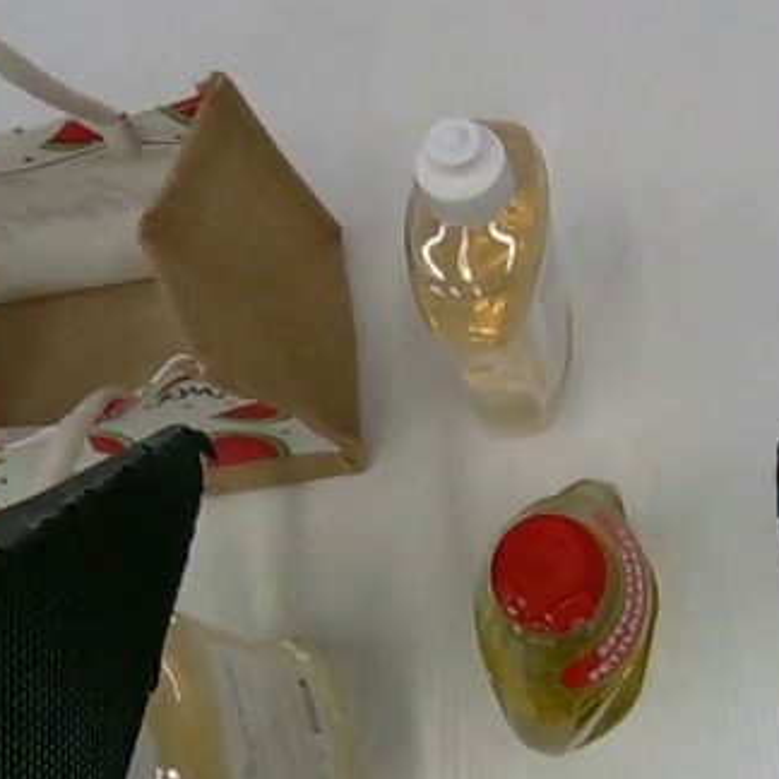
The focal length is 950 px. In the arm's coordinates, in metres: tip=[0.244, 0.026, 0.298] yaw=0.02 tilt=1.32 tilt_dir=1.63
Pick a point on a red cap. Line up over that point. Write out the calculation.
Red cap: pixel (546, 561)
Where the gripper would land: (543, 554)
Error right in the picture ≈ 0.001 m
Error up in the picture ≈ -0.002 m
Picture right, in the arm's axes = (cos(yaw), sin(yaw)) = (cos(0.02), sin(0.02)) = (1.000, 0.020)
Picture up, in the arm's axes = (-sin(yaw), cos(yaw)) = (-0.020, 1.000)
Move = error right * picture right + error up * picture up = 0.001 * (1.000, 0.020) + (-0.002) * (-0.020, 1.000) = (0.001, -0.002) m
Target = tip + move = (0.244, 0.026) + (0.001, -0.002) = (0.245, 0.024) m
Distance to move = sqrt(0.001^2 + (-0.002)^2) = 0.002 m
Lined up already (within 0.02 m)? 0.002 < 0.02, so yes
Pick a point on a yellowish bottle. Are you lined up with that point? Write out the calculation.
Yellowish bottle: pixel (484, 268)
Where the gripper would land: (543, 554)
Error right in the picture ≈ -0.023 m
Error up in the picture ≈ 0.105 m
Picture right, in the arm's axes = (cos(yaw), sin(yaw)) = (cos(0.02), sin(0.02)) = (1.000, 0.020)
Picture up, in the arm's axes = (-sin(yaw), cos(yaw)) = (-0.020, 1.000)
Move = error right * picture right + error up * picture up = -0.023 * (1.000, 0.020) + 0.105 * (-0.020, 1.000) = (-0.025, 0.105) m
Target = tip + move = (0.244, 0.026) + (-0.025, 0.105) = (0.219, 0.131) m
Distance to move = sqrt((-0.025)^2 + 0.105^2) = 0.108 m
Lined up (within 0.02 m)? 0.108 >= 0.02, so no
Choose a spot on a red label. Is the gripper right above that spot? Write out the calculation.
Red label: pixel (621, 640)
Where the gripper would land: (543, 554)
Error right in the picture ≈ 0.018 m
Error up in the picture ≈ -0.016 m
Picture right, in the arm's axes = (cos(yaw), sin(yaw)) = (cos(0.02), sin(0.02)) = (1.000, 0.020)
Picture up, in the arm's axes = (-sin(yaw), cos(yaw)) = (-0.020, 1.000)
Move = error right * picture right + error up * picture up = 0.018 * (1.000, 0.020) + (-0.016) * (-0.020, 1.000) = (0.018, -0.016) m
Target = tip + move = (0.244, 0.026) + (0.018, -0.016) = (0.262, 0.010) m
Distance to move = sqrt(0.018^2 + (-0.016)^2) = 0.024 m
Lined up (within 0.02 m)? 0.024 >= 0.02, so no
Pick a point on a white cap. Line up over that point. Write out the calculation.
White cap: pixel (462, 159)
Where the gripper would land: (543, 554)
Error right in the picture ≈ -0.025 m
Error up in the picture ≈ 0.128 m
Picture right, in the arm's axes = (cos(yaw), sin(yaw)) = (cos(0.02), sin(0.02)) = (1.000, 0.020)
Picture up, in the arm's axes = (-sin(yaw), cos(yaw)) = (-0.020, 1.000)
Move = error right * picture right + error up * picture up = -0.025 * (1.000, 0.020) + 0.128 * (-0.020, 1.000) = (-0.028, 0.128) m
Target = tip + move = (0.244, 0.026) + (-0.028, 0.128) = (0.216, 0.154) m
Distance to move = sqrt((-0.028)^2 + 0.128^2) = 0.131 m
Lined up already (within 0.02 m)? 0.131 >= 0.02, so no
